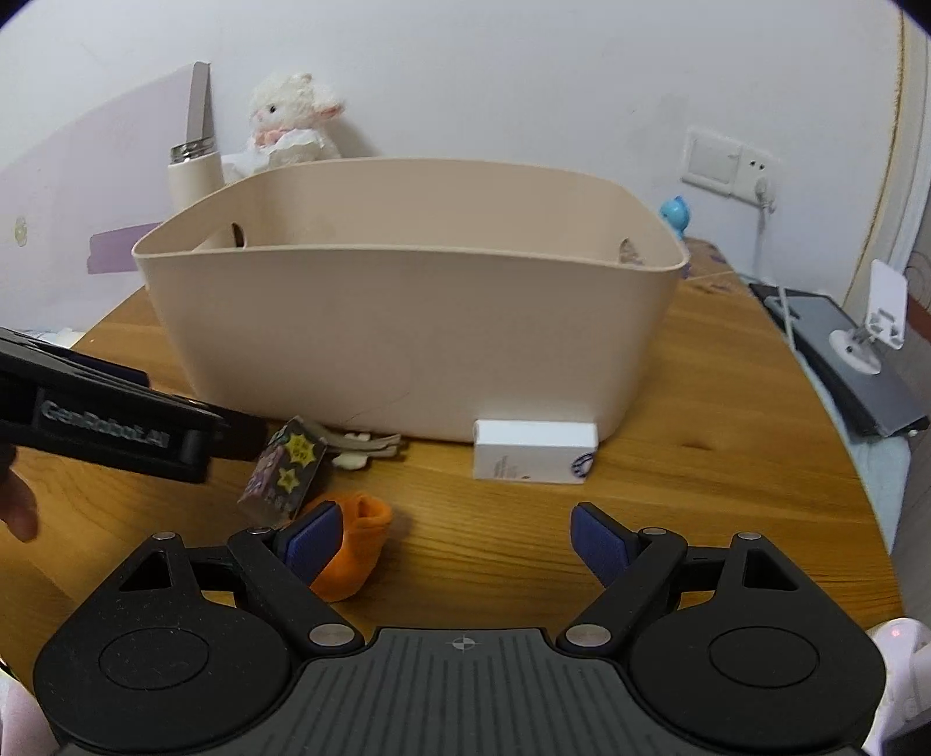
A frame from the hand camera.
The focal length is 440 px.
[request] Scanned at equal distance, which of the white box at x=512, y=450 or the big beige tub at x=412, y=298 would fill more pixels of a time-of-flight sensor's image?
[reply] the big beige tub
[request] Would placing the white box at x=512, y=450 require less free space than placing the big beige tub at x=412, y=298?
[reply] yes
